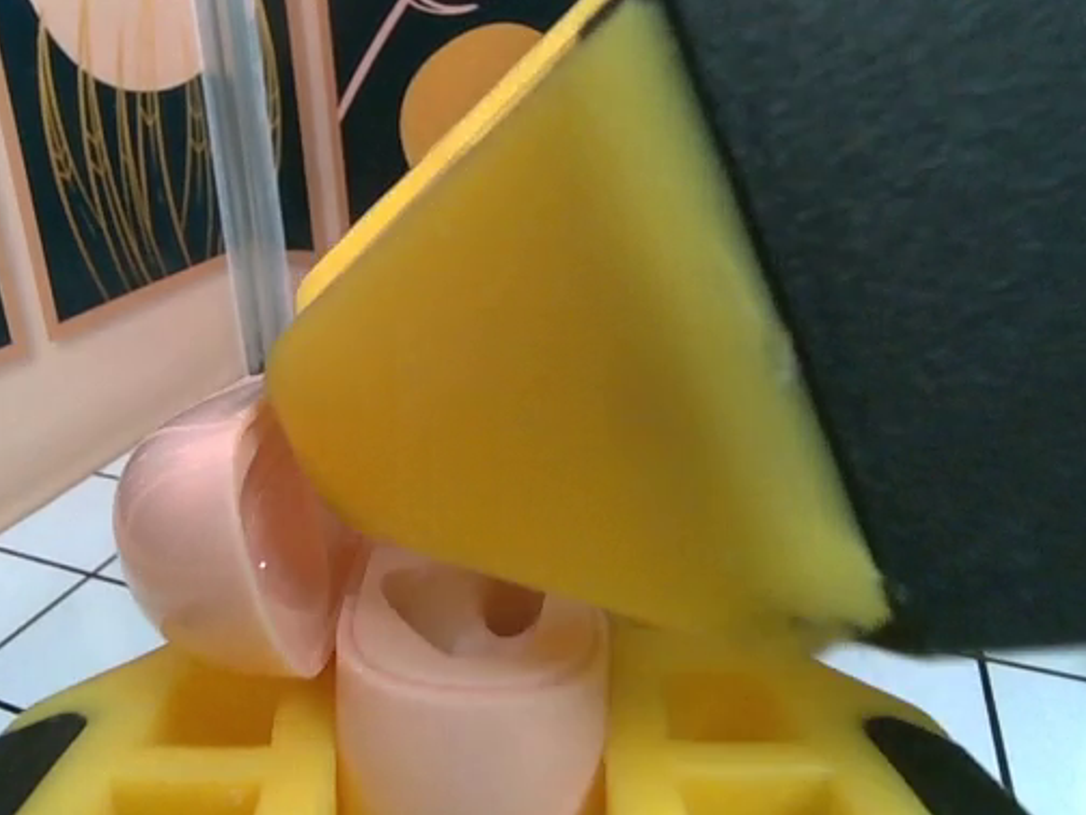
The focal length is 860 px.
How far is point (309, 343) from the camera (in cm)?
5.7
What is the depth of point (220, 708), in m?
0.069
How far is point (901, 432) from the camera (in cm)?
4.0
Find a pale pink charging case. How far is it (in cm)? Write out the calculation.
Location: (472, 678)
Edge pixels: (337, 685), (606, 685)
Span in the image = 606 − 337 = 269 px
Real span ≈ 1.9 cm
Distance = focal length × real span ÷ span in the image = 860 × 1.9 ÷ 269 = 6.1 cm
